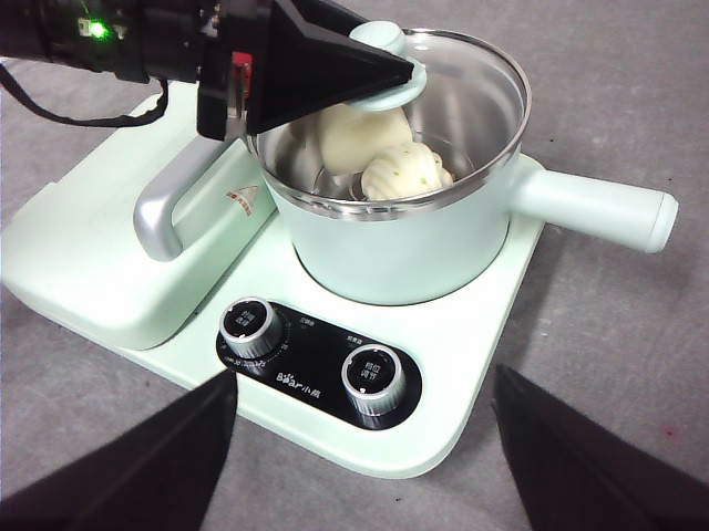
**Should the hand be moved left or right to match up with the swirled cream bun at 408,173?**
right

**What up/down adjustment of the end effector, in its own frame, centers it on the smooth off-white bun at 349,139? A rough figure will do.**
up 3cm

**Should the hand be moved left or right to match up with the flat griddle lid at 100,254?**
left

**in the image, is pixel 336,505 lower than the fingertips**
yes

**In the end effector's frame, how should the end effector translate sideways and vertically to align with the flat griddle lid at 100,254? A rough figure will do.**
left 17cm, down 4cm

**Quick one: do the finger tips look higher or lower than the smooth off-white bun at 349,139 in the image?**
lower

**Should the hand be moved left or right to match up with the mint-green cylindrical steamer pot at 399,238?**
right

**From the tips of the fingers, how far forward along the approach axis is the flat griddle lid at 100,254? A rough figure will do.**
approx. 21cm

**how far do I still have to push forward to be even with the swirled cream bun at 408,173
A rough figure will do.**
approx. 19cm

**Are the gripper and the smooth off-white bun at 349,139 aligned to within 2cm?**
no

